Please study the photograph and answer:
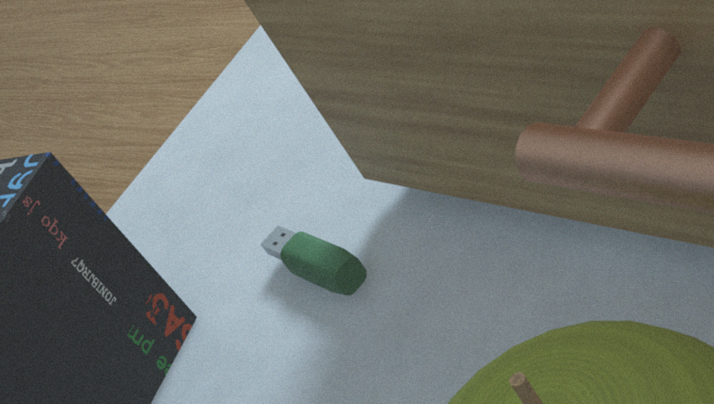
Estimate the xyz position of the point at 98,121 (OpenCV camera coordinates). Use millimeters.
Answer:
(-555, -173, 2425)

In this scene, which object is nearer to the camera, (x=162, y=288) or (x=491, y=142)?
(x=491, y=142)

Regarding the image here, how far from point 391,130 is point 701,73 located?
10.6 cm

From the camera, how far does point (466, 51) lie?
0.817 feet

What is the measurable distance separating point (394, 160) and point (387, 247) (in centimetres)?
2.7

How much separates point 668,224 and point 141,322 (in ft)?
0.50

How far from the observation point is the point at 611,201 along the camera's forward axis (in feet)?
0.85

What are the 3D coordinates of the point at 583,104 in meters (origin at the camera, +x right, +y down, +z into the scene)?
(0.048, -0.020, 0.237)

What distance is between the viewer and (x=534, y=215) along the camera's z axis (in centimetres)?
30.1

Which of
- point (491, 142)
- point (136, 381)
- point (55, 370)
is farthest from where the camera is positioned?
point (136, 381)

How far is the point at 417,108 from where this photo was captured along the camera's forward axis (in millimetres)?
281

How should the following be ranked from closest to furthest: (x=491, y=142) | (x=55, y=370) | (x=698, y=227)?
(x=698, y=227)
(x=491, y=142)
(x=55, y=370)

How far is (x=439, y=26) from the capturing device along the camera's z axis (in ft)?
0.81

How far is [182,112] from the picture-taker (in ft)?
7.44

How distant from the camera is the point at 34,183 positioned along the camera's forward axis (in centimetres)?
29.5

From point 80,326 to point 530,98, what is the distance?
138 mm

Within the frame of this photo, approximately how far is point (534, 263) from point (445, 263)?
0.03 m

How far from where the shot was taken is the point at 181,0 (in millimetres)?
2673

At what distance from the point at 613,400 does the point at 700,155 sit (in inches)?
1.59

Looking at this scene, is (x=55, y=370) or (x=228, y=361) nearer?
(x=55, y=370)

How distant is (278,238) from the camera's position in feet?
1.09

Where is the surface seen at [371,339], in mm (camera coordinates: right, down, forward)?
(4, 36, 297)
